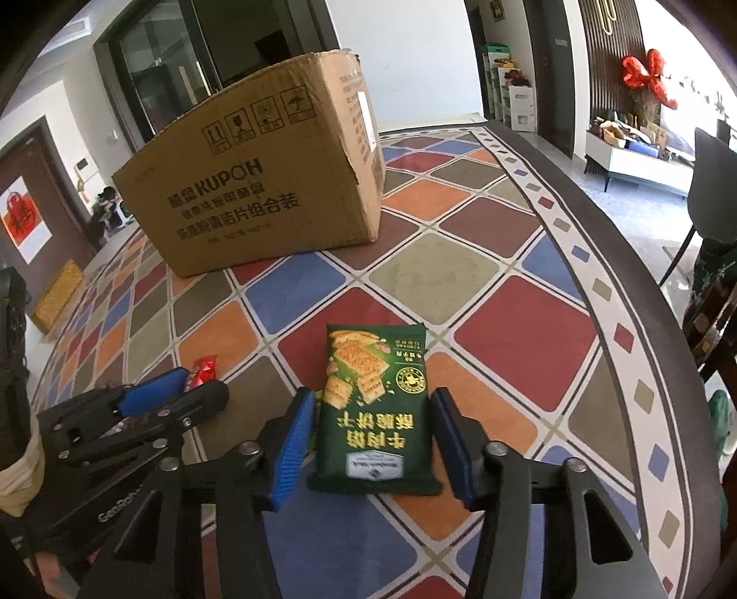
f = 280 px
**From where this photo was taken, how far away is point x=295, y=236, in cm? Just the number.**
21.5

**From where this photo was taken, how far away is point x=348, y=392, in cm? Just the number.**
11.3

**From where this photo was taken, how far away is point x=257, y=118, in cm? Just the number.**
13.6

